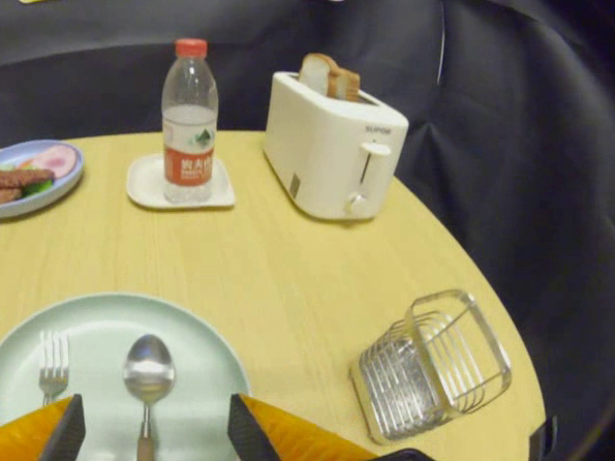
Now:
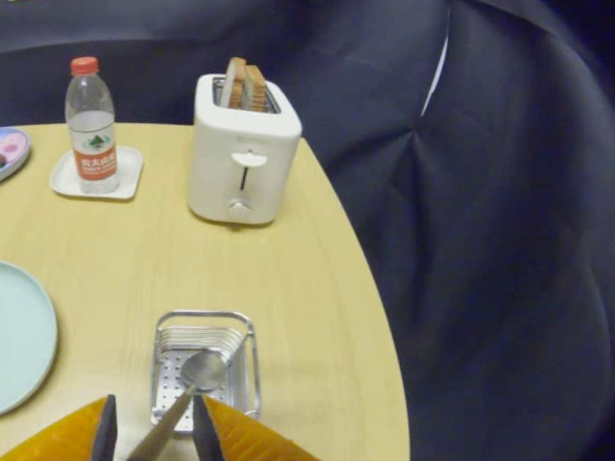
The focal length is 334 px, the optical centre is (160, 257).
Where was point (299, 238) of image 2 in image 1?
[402, 228]
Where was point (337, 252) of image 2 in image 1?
[433, 238]
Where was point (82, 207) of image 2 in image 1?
[176, 219]
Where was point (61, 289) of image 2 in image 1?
[207, 315]
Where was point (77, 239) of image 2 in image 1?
[193, 254]
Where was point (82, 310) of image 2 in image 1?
[245, 335]
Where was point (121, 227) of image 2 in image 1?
[238, 236]
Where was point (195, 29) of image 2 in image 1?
[229, 32]
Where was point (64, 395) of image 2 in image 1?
hidden
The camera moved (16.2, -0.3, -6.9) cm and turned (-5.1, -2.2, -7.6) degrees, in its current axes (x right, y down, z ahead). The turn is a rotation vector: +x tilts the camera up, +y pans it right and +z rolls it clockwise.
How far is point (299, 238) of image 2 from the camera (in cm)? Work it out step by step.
Match in image 1: (402, 228)
Lens distortion: too large to triangulate
Estimated depth: about 42.2 cm
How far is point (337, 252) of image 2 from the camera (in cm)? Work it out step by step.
Match in image 1: (433, 238)
Lens distortion: too large to triangulate
Estimated depth: about 40.2 cm
